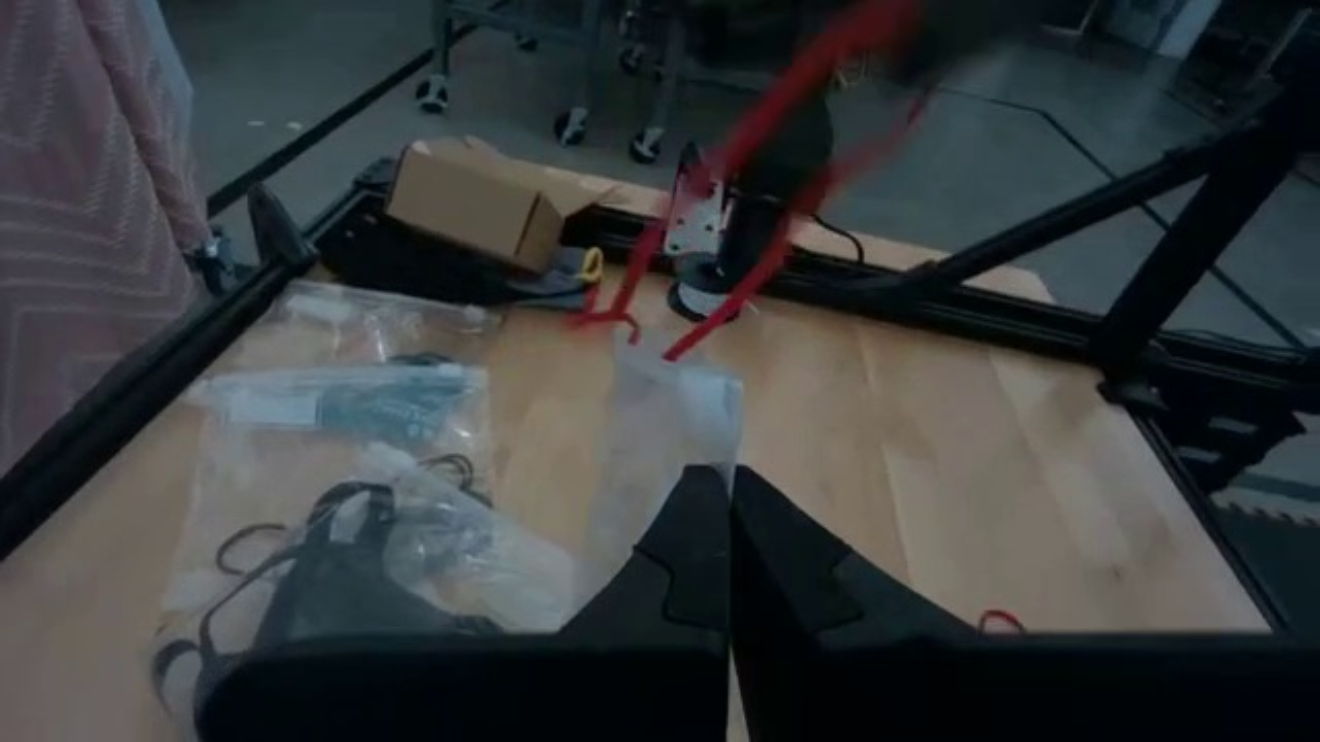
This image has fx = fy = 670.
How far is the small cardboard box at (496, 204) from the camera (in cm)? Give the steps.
Actual size ≈ 12.6 cm
Endpoints: (400, 165), (560, 230)
Size in pixels = √((560 − 400)² + (230 − 165)²) = 173 px
Distance = focal length × actual size / size in pixels = 670 × 12.6 / 173 = 48.8 cm
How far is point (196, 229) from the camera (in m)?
1.268
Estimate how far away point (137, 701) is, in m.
0.283
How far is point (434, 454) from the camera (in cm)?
40.8
